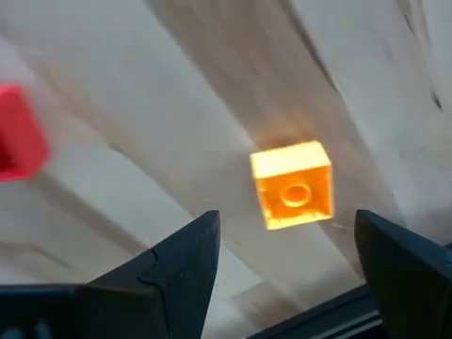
fingertip plane to the small yellow block: 27 mm
sideways offset of the small yellow block from fingertips: right: 3 mm
the small yellow block vertical displacement from TCP boresight, wrist camera: up: 3 mm
